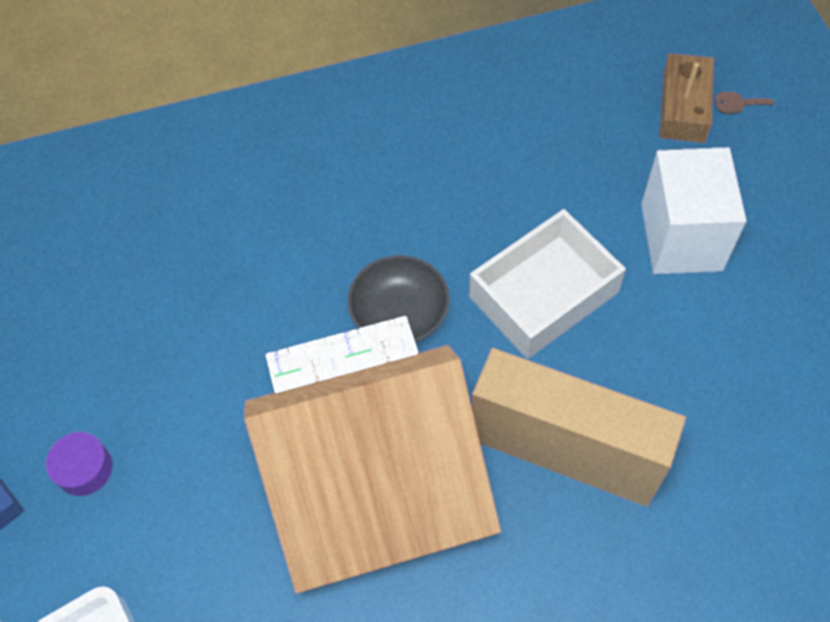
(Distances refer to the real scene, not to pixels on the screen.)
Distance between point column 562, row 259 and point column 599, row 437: 8.8 inches
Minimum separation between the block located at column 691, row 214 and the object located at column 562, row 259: 1.5 inches
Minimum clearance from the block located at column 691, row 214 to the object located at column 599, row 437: 6.6 inches
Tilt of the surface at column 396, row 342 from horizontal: 0 degrees
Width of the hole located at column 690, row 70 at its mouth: 0.9 inches
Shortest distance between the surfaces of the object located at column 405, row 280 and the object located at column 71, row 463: 8.9 inches
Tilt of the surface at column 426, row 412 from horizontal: 41 degrees
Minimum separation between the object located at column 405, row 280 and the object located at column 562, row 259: 0.8 inches
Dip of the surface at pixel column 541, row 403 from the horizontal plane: 0 degrees
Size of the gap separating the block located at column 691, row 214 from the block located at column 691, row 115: 2.7 inches
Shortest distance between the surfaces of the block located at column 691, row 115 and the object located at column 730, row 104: 0.3 inches
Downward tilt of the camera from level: 61 degrees
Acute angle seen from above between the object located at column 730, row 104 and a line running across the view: 1 degree
